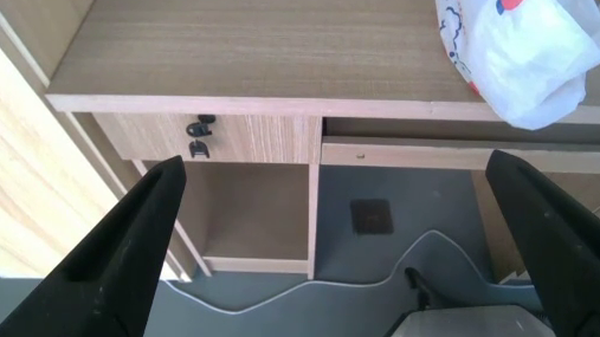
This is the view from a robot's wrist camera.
Say the depth of point (387, 231).
a: 184.4 centimetres
b: 306.8 centimetres
c: 110.8 centimetres
Answer: c
Which sits closer to the camera, the bag at (517, 34) or point (433, 241), in this frame?
a: point (433, 241)
b: the bag at (517, 34)
Answer: b
please estimate depth for point (523, 8)
a: 216.2 centimetres
b: 117.6 centimetres
c: 34.8 centimetres
d: 64.0 centimetres
Answer: c
Is point (571, 251) or is point (263, 304) the farther one from the camera?
a: point (263, 304)
b: point (571, 251)
Answer: a
Could you work out the distance between the bag at (517, 34) and point (433, 241)?
a: 45.3 centimetres
b: 82.4 centimetres
c: 24.9 centimetres
d: 149.7 centimetres
Answer: b
Point (259, 174) is how far from the camera?
a: 39.7 centimetres
b: 108.4 centimetres
c: 65.6 centimetres
Answer: b
depth from camera for point (195, 264)
a: 98.2 centimetres
b: 163.4 centimetres
c: 59.1 centimetres
d: 35.5 centimetres
Answer: a
